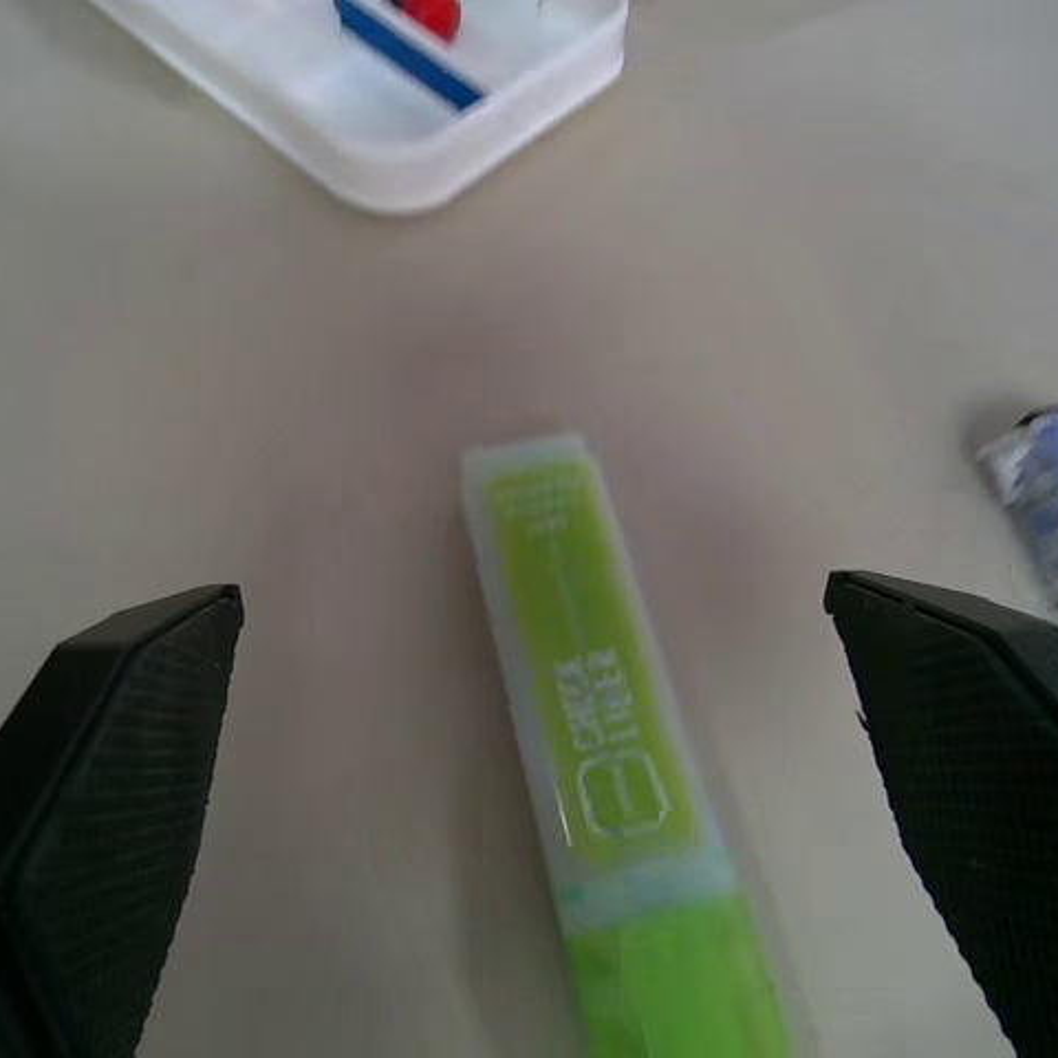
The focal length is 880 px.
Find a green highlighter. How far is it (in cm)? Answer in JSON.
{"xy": [671, 975], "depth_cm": 12.2}
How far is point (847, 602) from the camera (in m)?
0.10
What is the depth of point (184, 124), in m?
0.23
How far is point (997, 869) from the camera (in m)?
0.07
